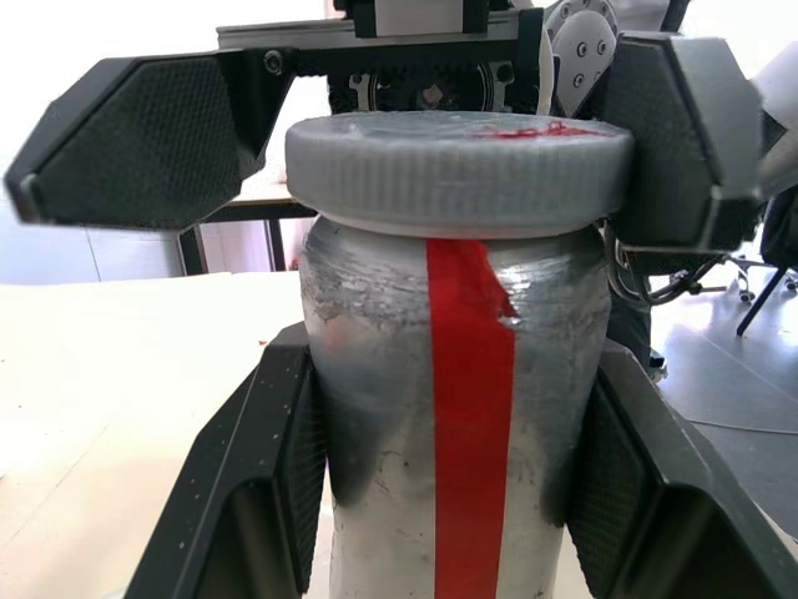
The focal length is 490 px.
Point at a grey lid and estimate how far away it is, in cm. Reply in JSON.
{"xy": [466, 175], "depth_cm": 5.4}
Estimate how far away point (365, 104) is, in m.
0.13
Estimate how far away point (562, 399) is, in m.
0.07
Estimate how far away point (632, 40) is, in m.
0.07
